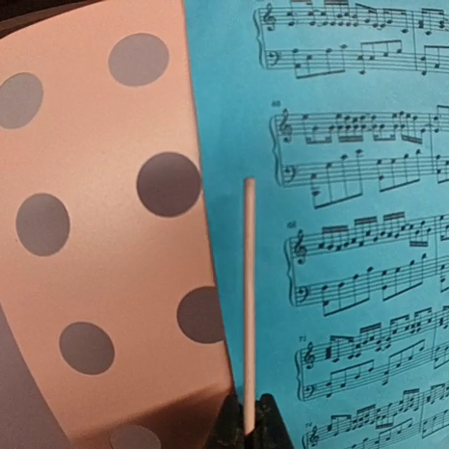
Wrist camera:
What's the horizontal offset of the sheet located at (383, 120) from the tool tip in this view (cm)?
4.8 centimeters right.

How far away does the sheet sit from the point where this was shot (cm)?
10.4 centimeters.

in gripper-cam coordinates, is the sheet an up move or a down move?
Up.

